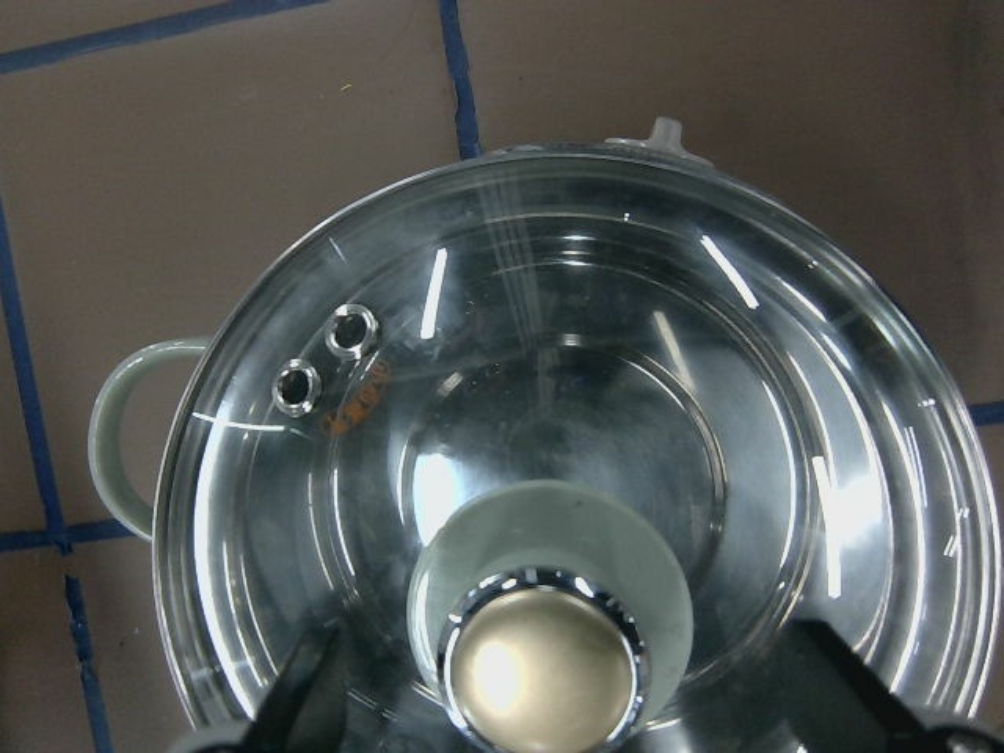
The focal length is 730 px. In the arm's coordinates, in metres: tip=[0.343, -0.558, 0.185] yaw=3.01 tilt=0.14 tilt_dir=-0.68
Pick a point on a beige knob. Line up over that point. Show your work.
Beige knob: pixel (542, 678)
Where the gripper would land: (560, 644)
Error right in the picture ≈ -0.003 m
Error up in the picture ≈ -0.002 m
Picture right, in the arm's axes = (cos(yaw), sin(yaw)) = (cos(3.01), sin(3.01)) = (-0.991, 0.131)
Picture up, in the arm's axes = (-sin(yaw), cos(yaw)) = (-0.131, -0.991)
Move = error right × picture right + error up × picture up = -0.003 × (-0.991, 0.131) + (-0.002) × (-0.131, -0.991) = (0.003, 0.002) m
New position = tip + move = (0.343, -0.558) + (0.003, 0.002) = (0.346, -0.556) m
Length of the move = √(0.003² + 0.002²) = 0.004 m
Already lined up (within 0.02 m)? 0.004 < 0.02, so yes
